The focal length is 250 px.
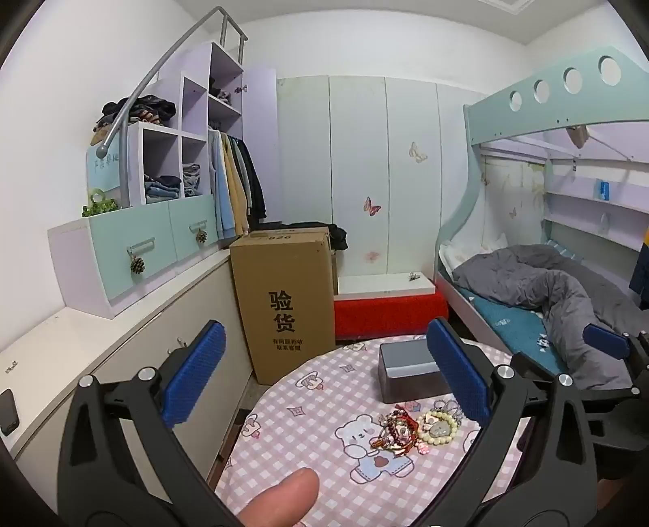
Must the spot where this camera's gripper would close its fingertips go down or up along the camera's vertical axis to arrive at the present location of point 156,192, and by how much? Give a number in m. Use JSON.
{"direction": "up", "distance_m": 0.241}

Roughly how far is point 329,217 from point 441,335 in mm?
1651

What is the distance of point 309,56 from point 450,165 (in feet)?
4.287

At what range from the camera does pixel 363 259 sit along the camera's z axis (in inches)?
70.54

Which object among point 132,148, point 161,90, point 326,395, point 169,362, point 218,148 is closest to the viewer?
point 169,362

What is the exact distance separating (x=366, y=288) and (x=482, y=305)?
2.388 feet

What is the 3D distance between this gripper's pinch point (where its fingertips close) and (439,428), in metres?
0.332

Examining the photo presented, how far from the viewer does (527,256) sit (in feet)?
4.182

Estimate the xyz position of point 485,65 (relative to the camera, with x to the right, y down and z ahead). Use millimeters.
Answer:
(1334, -1556, 1343)

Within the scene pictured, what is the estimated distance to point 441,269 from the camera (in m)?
1.659

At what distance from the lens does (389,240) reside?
1.748 meters

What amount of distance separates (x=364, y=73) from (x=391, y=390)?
1.858m

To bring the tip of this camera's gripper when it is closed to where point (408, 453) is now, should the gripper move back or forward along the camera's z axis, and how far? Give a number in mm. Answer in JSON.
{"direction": "forward", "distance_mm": 122}

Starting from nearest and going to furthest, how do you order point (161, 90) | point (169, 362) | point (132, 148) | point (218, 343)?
point (169, 362)
point (218, 343)
point (132, 148)
point (161, 90)

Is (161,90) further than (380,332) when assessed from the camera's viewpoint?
No

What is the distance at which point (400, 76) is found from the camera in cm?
144.2

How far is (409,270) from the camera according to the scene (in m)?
1.796

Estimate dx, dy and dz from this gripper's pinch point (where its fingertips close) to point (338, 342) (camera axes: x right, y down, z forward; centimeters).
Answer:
(7.8, 58.5, 147.8)

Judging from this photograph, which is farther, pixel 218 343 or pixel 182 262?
pixel 182 262

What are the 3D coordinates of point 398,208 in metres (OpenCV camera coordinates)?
(0.502, -0.290, 1.688)

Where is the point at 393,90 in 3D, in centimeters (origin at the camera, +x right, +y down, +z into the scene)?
(47.1, -112.9, 146.8)

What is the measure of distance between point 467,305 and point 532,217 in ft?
3.948

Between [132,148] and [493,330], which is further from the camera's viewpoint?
[493,330]

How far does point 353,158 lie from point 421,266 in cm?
92.2

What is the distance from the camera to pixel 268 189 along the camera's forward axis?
1.599 m

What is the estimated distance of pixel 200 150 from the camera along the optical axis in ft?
3.496

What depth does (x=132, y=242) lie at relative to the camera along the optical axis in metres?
0.601
